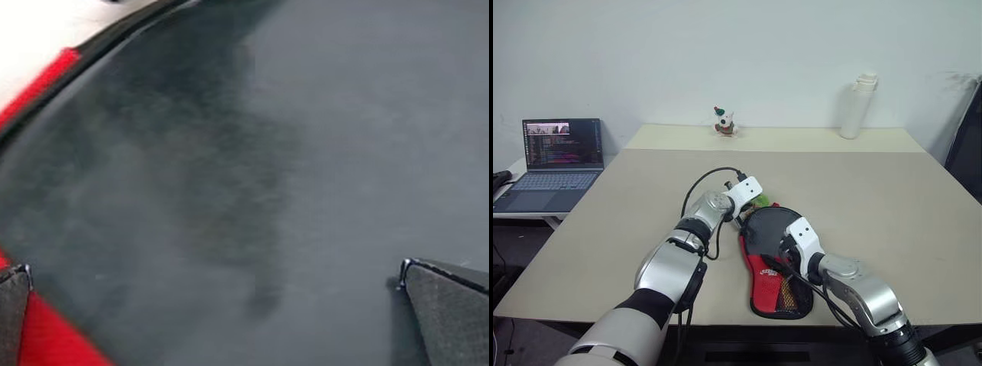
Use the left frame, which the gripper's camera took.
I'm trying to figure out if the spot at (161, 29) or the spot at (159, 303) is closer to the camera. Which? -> the spot at (159, 303)
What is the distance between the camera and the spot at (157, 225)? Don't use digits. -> eleven centimetres
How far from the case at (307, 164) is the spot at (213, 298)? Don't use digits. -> four centimetres
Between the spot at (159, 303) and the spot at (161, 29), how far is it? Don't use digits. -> seven centimetres
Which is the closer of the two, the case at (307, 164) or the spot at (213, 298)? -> the spot at (213, 298)
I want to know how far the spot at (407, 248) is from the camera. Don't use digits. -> twelve centimetres
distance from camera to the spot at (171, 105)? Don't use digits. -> thirteen centimetres
